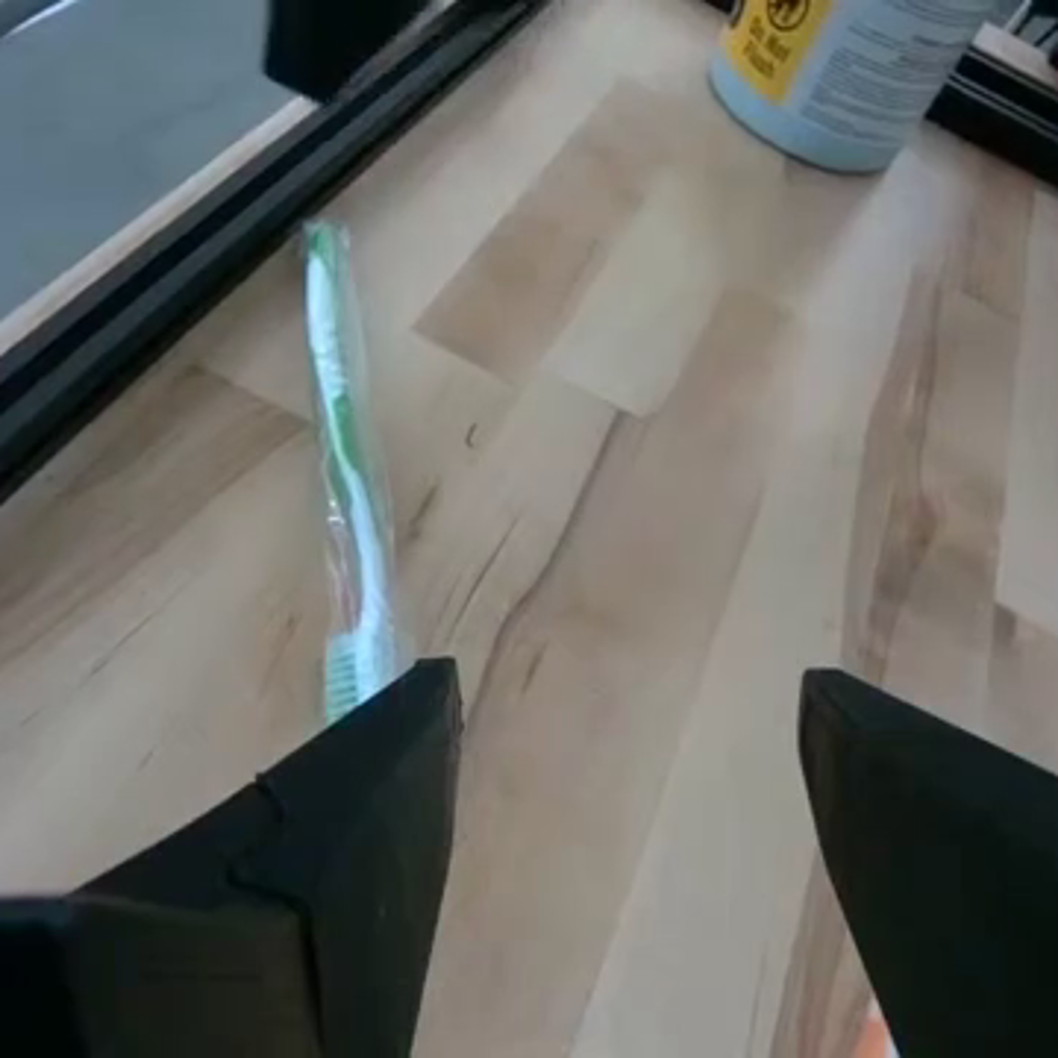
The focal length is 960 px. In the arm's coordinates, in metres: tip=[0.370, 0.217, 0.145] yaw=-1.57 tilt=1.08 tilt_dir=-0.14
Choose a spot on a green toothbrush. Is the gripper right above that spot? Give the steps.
Green toothbrush: pixel (351, 495)
Going straight down, the gripper lands at: (443, 1005)
Error right in the picture ~ -0.038 m
Error up in the picture ~ 0.118 m
Picture right, in the arm's axes = (cos(yaw), sin(yaw)) = (cos(-1.57), sin(-1.57)) = (0.001, -1.000)
Picture up, in the arm's axes = (-sin(yaw), cos(yaw)) = (1.000, 0.001)
Move = error right * picture right + error up * picture up = -0.038 * (0.001, -1.000) + 0.118 * (1.000, 0.001) = (0.118, 0.038) m
New position = tip + move = (0.370, 0.217) + (0.118, 0.038) = (0.488, 0.255) m
Distance to move = sqrt(0.118**2 + 0.038**2) = 0.124 m
Lined up (within 0.02 m)? 0.124 >= 0.02, so no
